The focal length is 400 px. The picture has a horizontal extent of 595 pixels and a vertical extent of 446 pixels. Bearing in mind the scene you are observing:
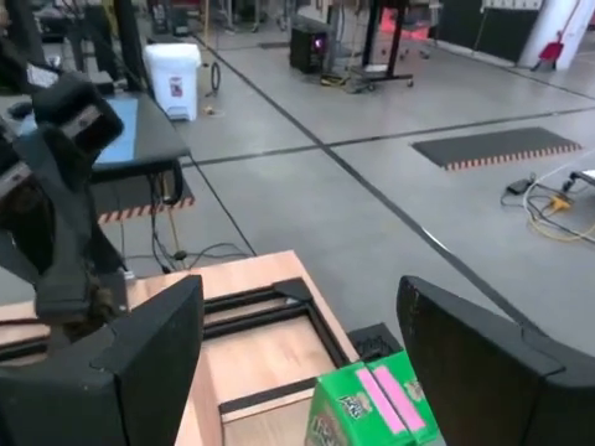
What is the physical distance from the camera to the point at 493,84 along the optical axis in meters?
4.914

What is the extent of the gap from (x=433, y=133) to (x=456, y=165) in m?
0.579

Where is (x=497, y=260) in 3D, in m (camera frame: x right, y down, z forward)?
(1.076, 0.205, 2.258)

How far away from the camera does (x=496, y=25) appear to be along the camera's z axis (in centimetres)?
528.1

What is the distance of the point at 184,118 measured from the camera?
11.405 feet

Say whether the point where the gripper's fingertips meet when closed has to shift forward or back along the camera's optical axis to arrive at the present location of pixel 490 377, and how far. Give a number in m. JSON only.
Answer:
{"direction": "back", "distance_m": 0.038}

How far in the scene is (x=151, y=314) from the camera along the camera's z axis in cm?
7.8

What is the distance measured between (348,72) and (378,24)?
56.8 cm

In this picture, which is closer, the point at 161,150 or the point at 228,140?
the point at 161,150

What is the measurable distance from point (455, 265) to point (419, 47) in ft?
15.361

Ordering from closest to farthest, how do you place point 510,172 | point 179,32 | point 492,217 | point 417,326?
point 417,326, point 492,217, point 510,172, point 179,32

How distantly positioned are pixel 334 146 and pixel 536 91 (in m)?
2.983

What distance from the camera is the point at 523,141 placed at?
11.760ft

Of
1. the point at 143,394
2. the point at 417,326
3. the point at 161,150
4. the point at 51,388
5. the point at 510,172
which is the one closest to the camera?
the point at 51,388

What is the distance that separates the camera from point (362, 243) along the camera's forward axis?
90.69 inches

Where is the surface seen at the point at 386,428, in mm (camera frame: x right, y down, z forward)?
(63, 148, 293)

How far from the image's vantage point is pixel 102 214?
226.5 centimetres

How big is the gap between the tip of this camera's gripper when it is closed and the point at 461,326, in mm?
43

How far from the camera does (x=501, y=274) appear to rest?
2.175 metres

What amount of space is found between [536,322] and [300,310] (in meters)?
1.641

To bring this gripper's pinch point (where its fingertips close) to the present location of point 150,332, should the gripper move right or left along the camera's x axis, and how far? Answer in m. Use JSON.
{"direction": "left", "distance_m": 0.027}

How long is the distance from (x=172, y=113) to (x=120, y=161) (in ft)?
9.174

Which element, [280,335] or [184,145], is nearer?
[280,335]

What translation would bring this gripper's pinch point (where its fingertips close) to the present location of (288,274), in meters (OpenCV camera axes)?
(-0.022, 0.084, 0.695)

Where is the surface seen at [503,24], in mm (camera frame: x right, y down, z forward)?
(2570, -2493, 5239)

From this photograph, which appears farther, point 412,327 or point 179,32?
point 179,32

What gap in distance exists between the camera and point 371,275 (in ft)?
6.844
